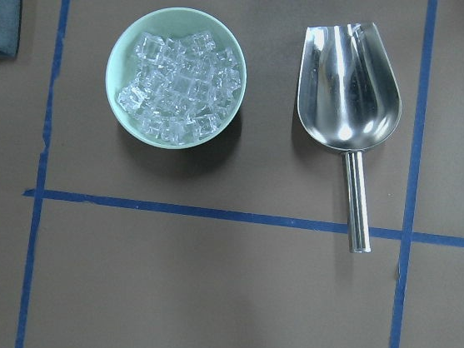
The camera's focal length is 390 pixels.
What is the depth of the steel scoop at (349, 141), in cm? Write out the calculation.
Actual size ≈ 22.2 cm
Opposite edges: (349, 24), (349, 239)
Size in the image = 239 - 24 = 215 px
Distance from the camera = focal length · actual size / size in the image = 390 · 22.2 / 215 = 40.3 cm
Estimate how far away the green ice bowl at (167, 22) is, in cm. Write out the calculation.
Actual size ≈ 13.4 cm
Opposite edges: (106, 78), (246, 78)
Size in the image = 246 - 106 = 140 px
Distance from the camera = focal length · actual size / size in the image = 390 · 13.4 / 140 = 37.3 cm
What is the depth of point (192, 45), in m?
0.39
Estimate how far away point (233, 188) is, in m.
0.41
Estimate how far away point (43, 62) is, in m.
0.43
